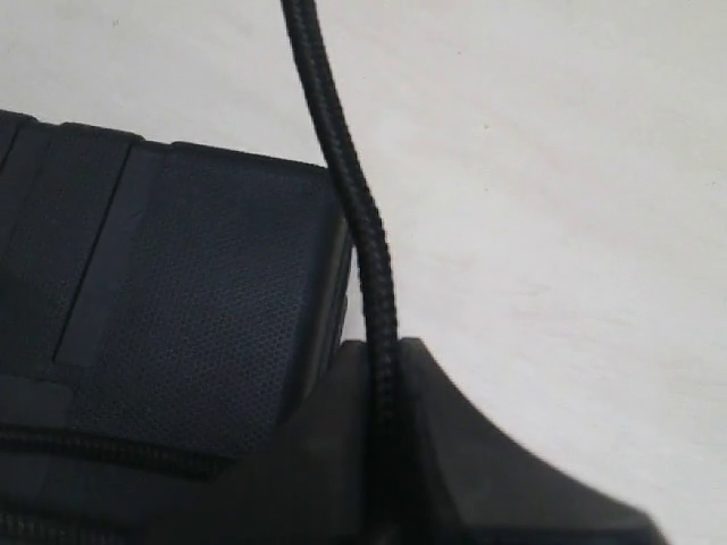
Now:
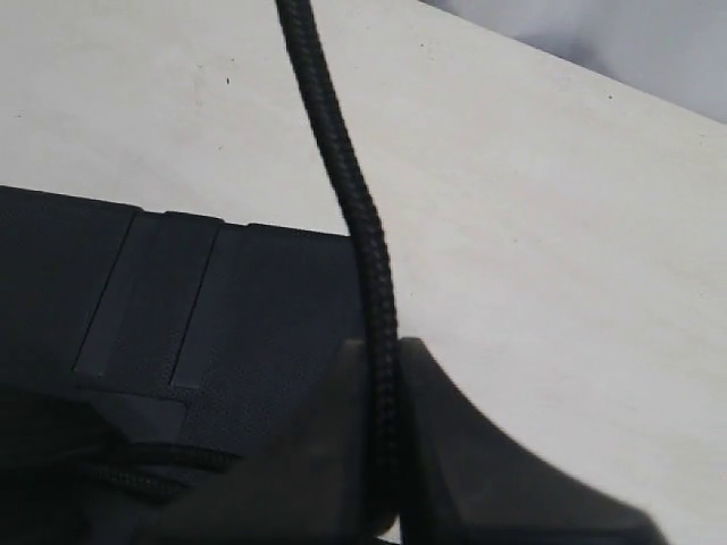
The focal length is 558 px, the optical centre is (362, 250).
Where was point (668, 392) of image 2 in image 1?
[665, 298]
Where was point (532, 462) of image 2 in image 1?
on the gripper
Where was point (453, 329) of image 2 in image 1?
[405, 236]
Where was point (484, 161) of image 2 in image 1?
[448, 26]
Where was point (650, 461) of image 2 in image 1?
[640, 381]
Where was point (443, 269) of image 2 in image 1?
[394, 163]
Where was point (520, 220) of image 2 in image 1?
[492, 98]
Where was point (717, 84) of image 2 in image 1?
out of view
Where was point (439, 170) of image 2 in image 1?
[391, 40]
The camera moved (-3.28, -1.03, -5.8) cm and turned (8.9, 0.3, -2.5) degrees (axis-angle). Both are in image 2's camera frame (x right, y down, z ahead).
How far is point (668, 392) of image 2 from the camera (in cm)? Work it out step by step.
In image 1: (665, 298)
Lens distortion: small
Without the rotation = (665, 298) rotated by (-8.9, -0.3, 2.5) degrees = (665, 401)
Disparity in y = 401 - 392 = 9 px, too small to triangulate
Estimated depth ~ 29.7 cm
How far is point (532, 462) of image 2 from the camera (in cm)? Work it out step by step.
In image 1: it moves with the camera, so can't triangulate
Estimated depth ~ 6.8 cm
